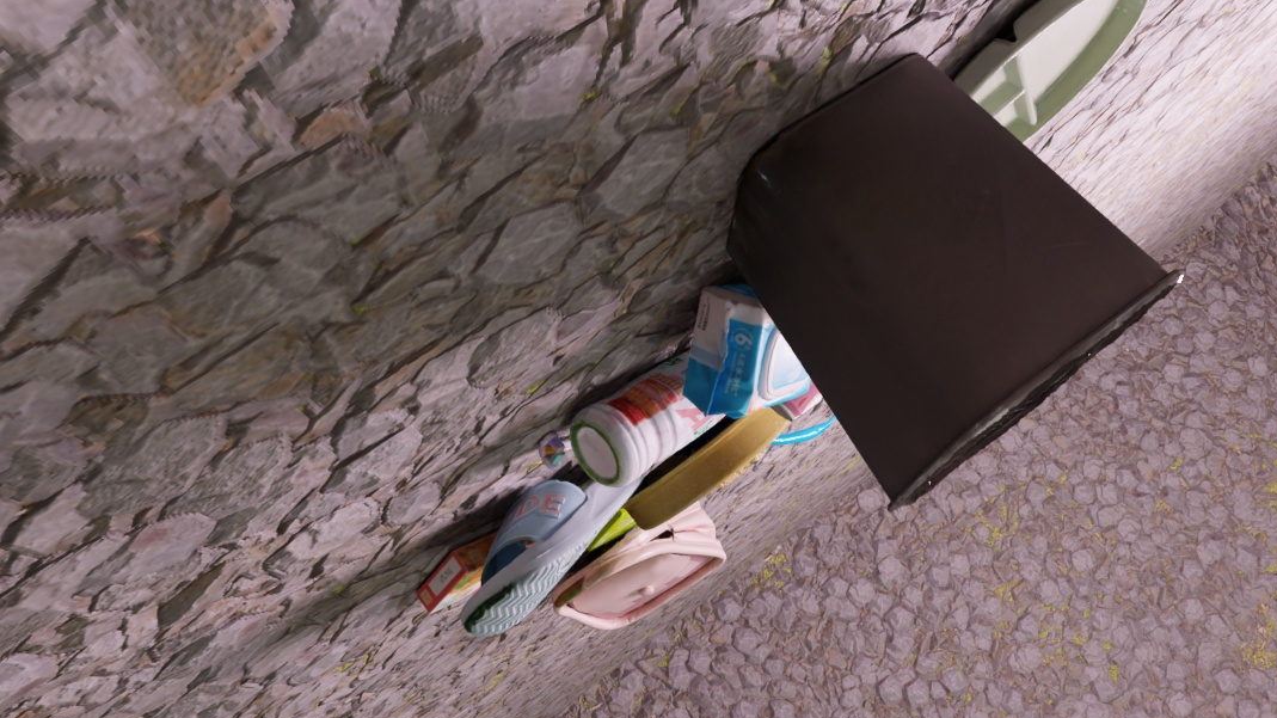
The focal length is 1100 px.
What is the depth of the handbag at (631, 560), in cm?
130.4
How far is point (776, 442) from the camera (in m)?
1.38
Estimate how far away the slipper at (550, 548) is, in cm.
95.0
